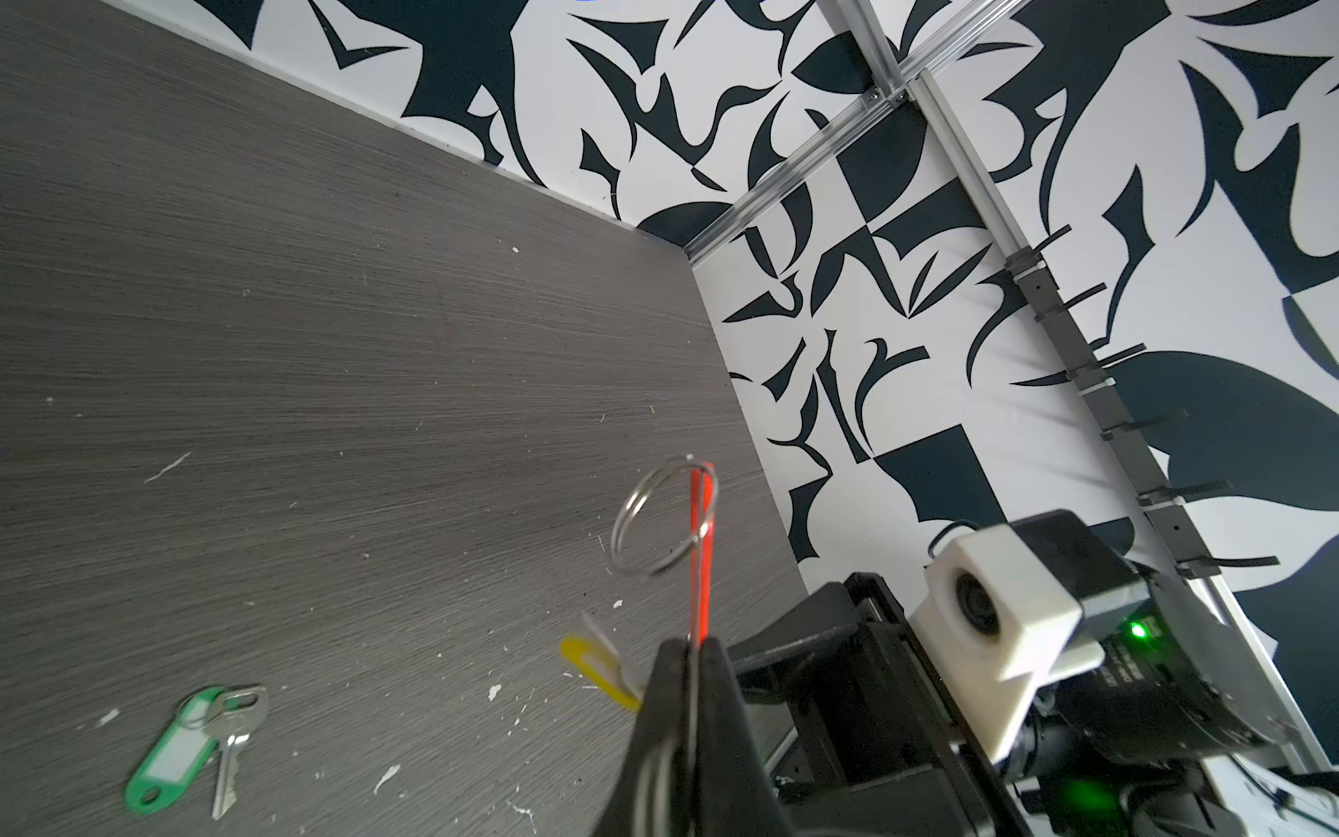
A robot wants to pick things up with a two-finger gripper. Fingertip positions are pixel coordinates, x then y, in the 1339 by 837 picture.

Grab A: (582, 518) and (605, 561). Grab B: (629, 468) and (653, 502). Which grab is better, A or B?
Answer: B

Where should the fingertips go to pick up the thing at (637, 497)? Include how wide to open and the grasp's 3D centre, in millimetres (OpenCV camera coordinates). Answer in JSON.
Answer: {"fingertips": [[621, 475], [647, 511]], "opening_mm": 50, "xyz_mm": [-59, 99, 532]}

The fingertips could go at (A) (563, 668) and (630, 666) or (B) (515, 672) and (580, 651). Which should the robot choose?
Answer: A

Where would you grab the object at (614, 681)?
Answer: [[576, 673], [619, 659]]

